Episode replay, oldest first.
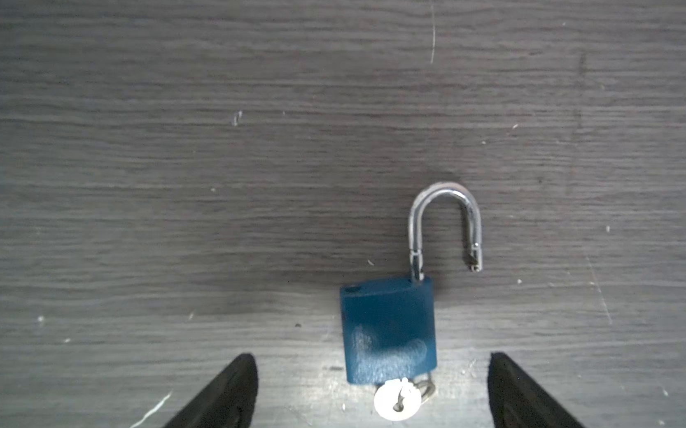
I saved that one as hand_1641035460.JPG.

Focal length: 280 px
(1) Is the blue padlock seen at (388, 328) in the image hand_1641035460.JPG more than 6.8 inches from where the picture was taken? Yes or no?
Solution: No
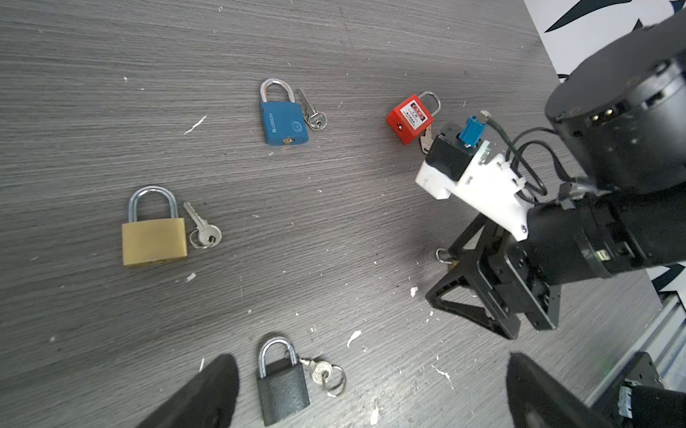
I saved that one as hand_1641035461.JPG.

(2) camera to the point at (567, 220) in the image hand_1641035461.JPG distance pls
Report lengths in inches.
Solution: 6.8 inches
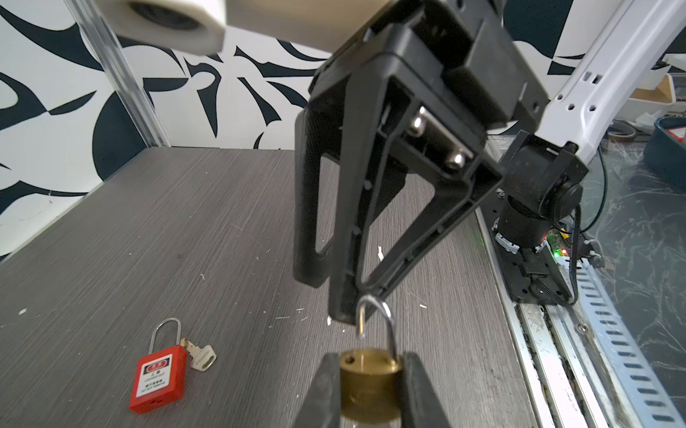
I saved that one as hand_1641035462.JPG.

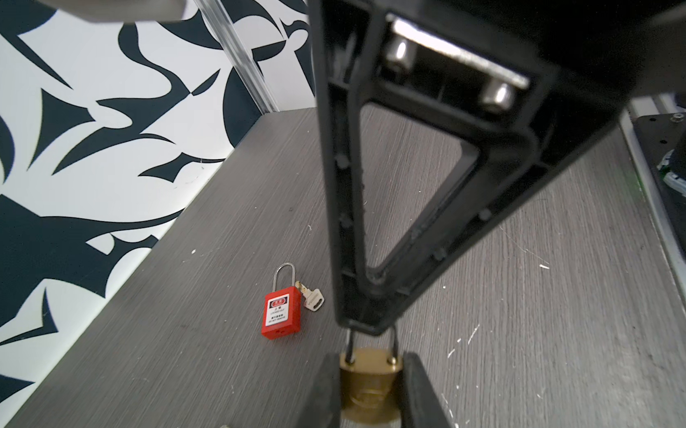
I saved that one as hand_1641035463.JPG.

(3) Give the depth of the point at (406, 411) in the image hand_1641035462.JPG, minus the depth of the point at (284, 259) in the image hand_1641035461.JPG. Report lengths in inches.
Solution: -6.7 inches
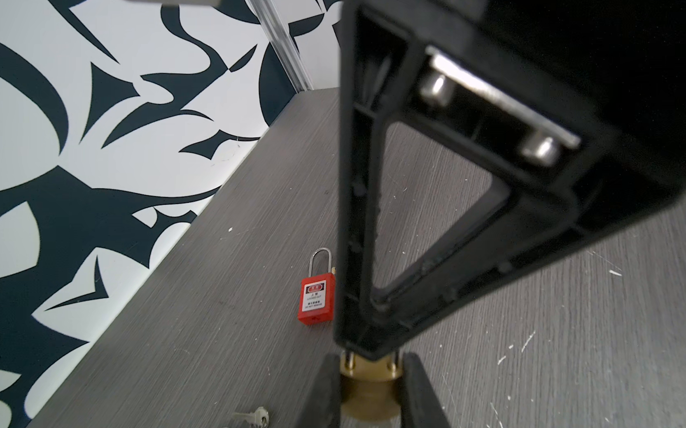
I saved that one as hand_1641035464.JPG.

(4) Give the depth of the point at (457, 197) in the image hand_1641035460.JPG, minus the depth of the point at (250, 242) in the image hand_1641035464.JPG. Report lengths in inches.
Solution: -13.2 inches
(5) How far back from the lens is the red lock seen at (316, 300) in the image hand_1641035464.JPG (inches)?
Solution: 12.2 inches
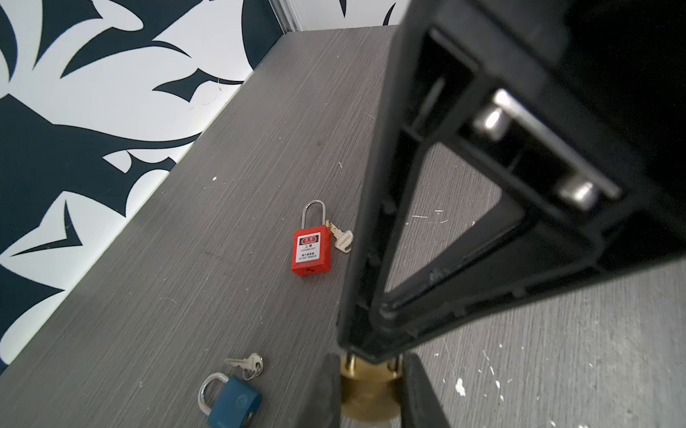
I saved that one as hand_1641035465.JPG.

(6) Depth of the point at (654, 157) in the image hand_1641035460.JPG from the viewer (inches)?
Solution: 4.2 inches
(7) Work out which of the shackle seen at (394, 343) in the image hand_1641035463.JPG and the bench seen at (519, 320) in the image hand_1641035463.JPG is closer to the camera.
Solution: The shackle
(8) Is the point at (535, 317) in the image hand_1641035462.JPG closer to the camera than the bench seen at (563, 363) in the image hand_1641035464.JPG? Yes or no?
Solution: No
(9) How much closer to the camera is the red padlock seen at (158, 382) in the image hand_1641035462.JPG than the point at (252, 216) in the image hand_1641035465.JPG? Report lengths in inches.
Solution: 4.1 inches
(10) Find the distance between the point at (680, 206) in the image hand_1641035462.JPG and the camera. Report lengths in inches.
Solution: 15.8 inches
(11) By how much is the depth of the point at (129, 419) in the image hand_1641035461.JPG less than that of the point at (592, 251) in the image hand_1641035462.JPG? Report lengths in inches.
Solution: 7.0 inches
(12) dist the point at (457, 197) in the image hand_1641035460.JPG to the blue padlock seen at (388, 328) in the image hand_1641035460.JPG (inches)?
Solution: 2.3 inches
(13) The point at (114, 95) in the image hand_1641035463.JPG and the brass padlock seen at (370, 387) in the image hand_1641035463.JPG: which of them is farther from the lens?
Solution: The point at (114, 95) in the image hand_1641035463.JPG
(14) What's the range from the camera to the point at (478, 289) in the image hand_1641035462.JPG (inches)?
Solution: 13.5 inches
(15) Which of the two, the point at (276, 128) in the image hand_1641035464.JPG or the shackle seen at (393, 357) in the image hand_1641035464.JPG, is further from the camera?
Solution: The point at (276, 128) in the image hand_1641035464.JPG
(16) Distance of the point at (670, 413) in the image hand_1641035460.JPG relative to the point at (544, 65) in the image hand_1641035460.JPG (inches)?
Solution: 6.6 inches
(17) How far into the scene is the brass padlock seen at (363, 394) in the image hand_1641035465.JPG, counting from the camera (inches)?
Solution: 3.0 inches
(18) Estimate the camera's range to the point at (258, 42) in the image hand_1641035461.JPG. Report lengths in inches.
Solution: 11.4 inches
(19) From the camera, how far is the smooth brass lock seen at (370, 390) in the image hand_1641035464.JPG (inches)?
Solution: 3.0 inches
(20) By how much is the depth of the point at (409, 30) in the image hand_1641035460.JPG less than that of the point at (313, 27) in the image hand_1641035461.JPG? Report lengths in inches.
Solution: 8.5 inches
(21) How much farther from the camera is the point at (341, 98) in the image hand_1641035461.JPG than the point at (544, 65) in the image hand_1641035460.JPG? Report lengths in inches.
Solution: 8.0 inches
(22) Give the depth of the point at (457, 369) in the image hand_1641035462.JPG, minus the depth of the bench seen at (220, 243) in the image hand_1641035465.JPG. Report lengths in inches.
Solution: -4.1 inches
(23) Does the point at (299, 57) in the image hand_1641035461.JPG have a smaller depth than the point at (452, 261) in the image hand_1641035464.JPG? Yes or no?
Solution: No
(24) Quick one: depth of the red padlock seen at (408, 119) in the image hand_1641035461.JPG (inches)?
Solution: 12.3 inches
